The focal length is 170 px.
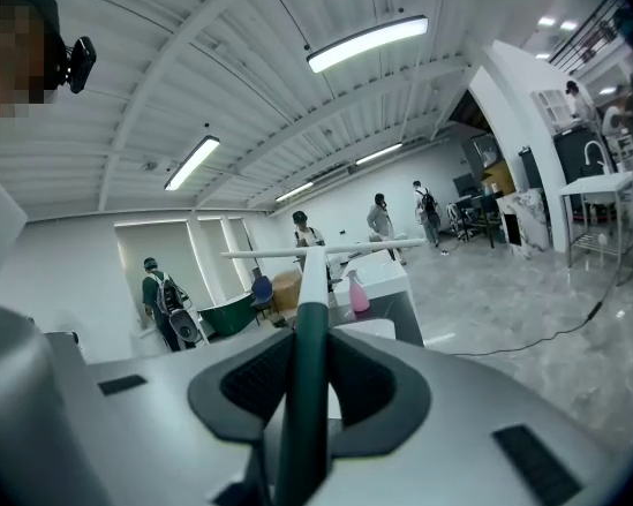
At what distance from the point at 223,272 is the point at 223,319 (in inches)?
54.66

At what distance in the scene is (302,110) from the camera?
1.946 metres

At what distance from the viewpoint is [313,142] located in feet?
9.555

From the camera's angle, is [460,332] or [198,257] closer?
[460,332]

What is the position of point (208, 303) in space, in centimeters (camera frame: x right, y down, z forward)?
(-232.4, 111.6, 328.6)

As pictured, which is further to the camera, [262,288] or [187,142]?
[262,288]

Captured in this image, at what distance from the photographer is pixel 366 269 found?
2.156 m

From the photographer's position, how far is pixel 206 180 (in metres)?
2.754

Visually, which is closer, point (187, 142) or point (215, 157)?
point (187, 142)

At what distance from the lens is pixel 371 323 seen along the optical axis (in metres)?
0.679

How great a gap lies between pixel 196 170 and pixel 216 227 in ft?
6.176

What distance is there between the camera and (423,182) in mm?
3947

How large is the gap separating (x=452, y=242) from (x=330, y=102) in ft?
12.084

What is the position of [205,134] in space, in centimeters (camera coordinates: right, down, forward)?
(-139.3, -149.2, 166.6)

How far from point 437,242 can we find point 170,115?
516.4 cm

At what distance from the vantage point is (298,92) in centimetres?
160.1

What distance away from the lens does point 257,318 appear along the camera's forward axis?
332.7 centimetres

